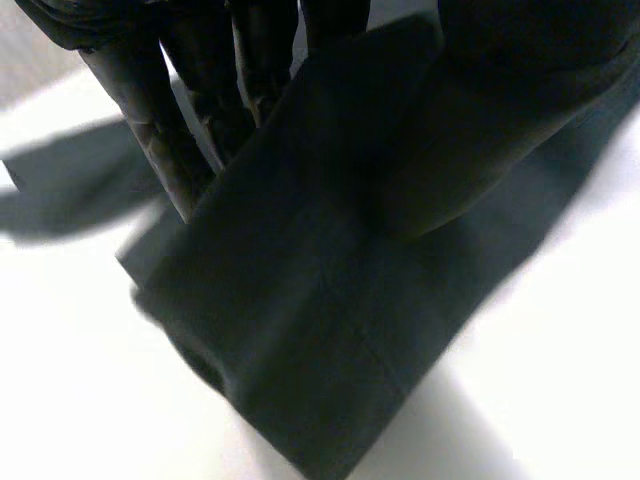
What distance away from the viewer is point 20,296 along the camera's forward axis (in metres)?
0.240

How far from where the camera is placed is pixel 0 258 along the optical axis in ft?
0.891

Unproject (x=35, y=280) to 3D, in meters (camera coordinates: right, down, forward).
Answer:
(-0.182, 0.024, 0.248)

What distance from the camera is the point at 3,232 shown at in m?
0.289

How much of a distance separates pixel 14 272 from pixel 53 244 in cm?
2.8

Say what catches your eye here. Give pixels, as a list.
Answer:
- cloth (299, 330)

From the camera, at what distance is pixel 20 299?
0.782ft

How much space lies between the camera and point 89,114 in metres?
0.458

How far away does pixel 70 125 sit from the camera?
17.79 inches

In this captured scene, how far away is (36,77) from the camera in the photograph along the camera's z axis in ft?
2.084

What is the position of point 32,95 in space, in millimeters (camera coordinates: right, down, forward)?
(-476, -244, 642)

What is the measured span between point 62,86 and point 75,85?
0.143ft

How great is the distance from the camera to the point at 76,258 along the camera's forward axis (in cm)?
25.5
